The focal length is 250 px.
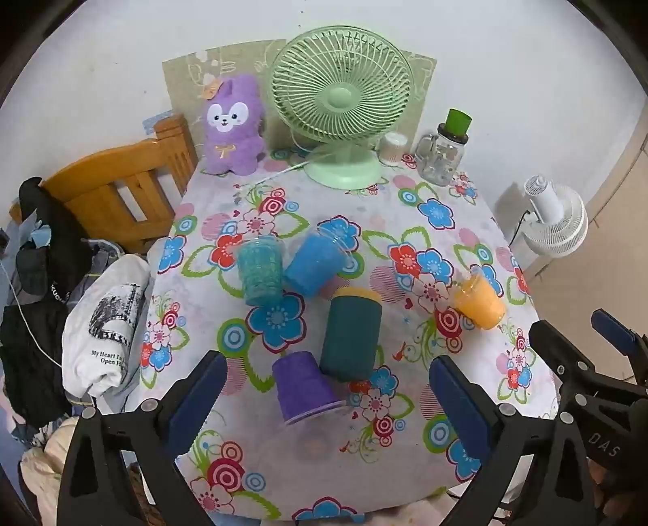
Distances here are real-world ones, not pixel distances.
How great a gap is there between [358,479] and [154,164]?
755 mm

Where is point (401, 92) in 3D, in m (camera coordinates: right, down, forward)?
(0.111, -0.277, 0.274)

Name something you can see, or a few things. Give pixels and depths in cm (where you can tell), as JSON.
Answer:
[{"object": "wooden chair", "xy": [107, 204]}, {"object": "white fan", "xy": [557, 221]}, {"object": "purple plush toy", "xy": [233, 128], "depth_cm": 40.0}, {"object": "teal-green cup", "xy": [259, 269], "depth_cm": 31.1}, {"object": "green desk fan", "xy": [342, 104], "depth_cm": 28.5}, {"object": "small white container", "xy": [391, 147], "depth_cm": 49.7}]

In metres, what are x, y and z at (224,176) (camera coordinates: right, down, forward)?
(-0.229, -0.237, 0.490)

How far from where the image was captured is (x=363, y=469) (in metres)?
0.24

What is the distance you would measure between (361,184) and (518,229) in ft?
1.98

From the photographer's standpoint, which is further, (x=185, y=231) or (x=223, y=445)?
(x=185, y=231)

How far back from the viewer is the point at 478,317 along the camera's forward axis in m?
0.32

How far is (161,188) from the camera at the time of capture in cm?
57.1

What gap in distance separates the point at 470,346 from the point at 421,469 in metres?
0.20

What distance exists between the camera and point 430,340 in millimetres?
337

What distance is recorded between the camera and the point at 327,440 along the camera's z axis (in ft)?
0.87

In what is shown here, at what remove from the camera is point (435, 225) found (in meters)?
0.45

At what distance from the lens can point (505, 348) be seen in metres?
0.33

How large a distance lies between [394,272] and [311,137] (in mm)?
266

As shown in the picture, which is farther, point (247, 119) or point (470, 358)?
point (247, 119)

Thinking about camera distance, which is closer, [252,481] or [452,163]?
[252,481]

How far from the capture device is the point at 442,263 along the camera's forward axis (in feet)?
1.34
